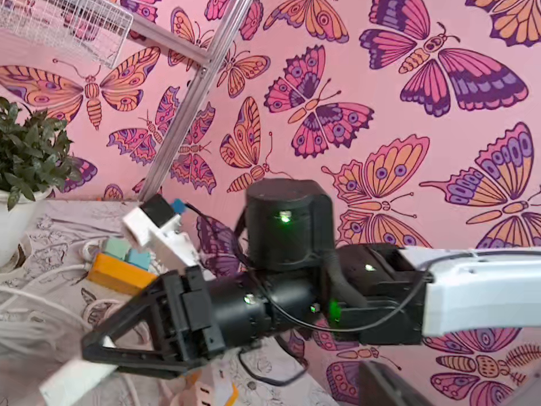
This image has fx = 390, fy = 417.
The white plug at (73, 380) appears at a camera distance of 27.9 cm.
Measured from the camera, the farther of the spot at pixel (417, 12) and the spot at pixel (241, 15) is the spot at pixel (241, 15).
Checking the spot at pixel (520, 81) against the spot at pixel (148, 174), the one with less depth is the spot at pixel (520, 81).
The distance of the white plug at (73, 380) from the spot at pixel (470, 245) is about 66.7 cm.
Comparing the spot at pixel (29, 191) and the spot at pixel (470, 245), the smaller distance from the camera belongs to the spot at pixel (29, 191).
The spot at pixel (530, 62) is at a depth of 71.2 cm.
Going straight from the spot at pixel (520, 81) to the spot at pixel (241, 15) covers 55.8 cm.
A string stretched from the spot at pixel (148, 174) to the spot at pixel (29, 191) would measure 57.4 cm.
